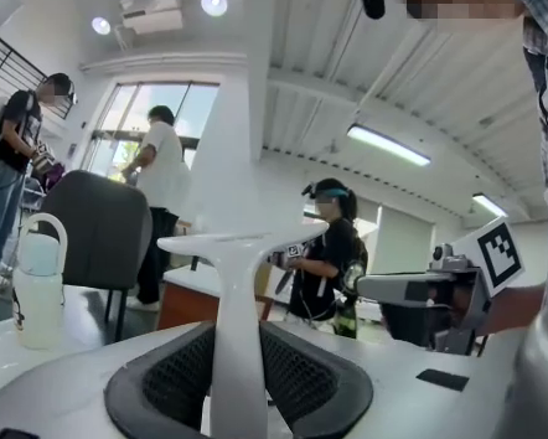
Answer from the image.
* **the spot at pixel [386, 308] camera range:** 19.6 centimetres
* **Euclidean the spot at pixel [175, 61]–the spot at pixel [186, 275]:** 533.5 centimetres
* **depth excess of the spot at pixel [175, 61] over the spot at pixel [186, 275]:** 256.8 centimetres
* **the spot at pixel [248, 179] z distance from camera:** 356.5 centimetres
